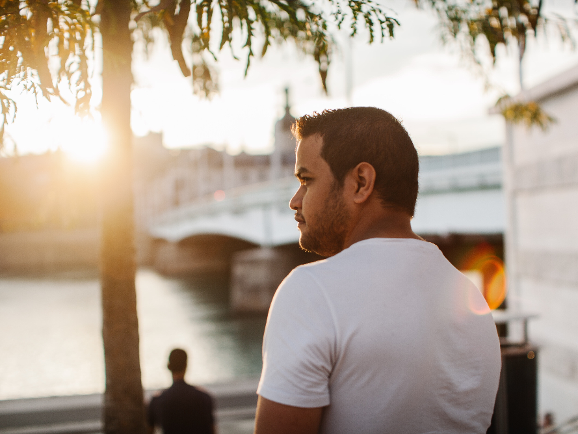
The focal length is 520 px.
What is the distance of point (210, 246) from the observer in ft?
161

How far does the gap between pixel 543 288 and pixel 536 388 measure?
553 centimetres

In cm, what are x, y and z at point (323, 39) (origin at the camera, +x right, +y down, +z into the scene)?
(16, -85, 246)

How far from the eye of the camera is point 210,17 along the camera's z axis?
1964 millimetres

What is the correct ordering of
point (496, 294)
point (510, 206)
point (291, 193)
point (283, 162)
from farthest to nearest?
point (283, 162) → point (291, 193) → point (496, 294) → point (510, 206)

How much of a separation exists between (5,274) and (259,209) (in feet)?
130

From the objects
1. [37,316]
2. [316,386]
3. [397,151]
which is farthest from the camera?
[37,316]

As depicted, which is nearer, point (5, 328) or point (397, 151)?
point (397, 151)

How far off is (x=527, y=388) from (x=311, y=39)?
2.96m

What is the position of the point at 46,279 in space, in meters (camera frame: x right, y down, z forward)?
(-21.12, 5.43, 45.09)

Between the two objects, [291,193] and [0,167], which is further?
[291,193]

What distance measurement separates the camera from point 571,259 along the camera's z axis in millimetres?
8024

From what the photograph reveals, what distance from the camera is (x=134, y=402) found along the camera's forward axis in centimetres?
270

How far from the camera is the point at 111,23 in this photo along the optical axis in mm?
2030

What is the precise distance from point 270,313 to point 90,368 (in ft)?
60.0

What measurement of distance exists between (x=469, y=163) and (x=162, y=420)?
1268 cm

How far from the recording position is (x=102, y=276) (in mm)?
2728

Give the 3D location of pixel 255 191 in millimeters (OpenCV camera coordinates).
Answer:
(-1573, -1183, 24043)

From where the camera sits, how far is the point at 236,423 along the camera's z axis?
15.0 ft

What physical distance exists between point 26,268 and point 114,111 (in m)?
60.3

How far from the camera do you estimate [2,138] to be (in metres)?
2.13

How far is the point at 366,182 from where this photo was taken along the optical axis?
1.09 meters

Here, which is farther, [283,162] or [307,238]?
[283,162]
